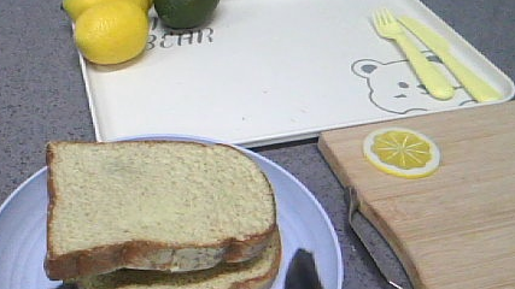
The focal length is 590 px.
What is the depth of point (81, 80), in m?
0.562
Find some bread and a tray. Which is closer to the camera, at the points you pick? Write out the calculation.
Bread: pixel (152, 205), depth ≈ 35.4 cm
Tray: pixel (288, 63), depth ≈ 58.3 cm
Compare the depths: 35.4 < 58.3
Closer: bread
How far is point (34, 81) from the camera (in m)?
0.560
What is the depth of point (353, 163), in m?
0.450
